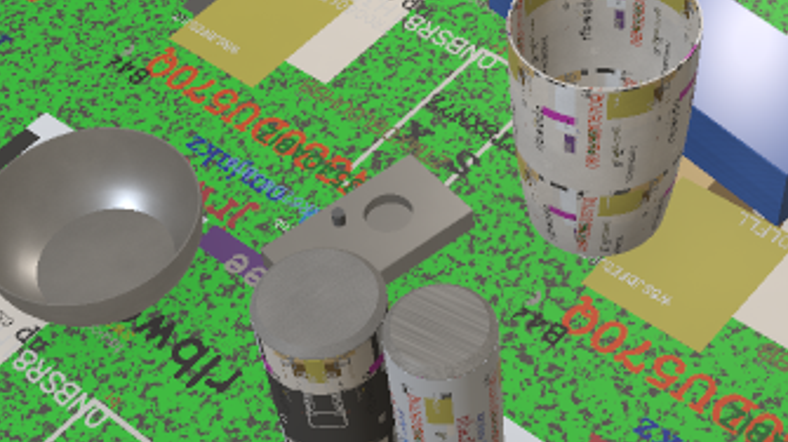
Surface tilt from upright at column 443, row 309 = 90°
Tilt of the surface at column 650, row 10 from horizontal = 89°
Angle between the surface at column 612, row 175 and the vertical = 3°
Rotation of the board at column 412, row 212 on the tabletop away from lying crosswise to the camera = 38°
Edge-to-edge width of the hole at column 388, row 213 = 0.029 m
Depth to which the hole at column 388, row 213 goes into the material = 0.008 m
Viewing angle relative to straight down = 40°
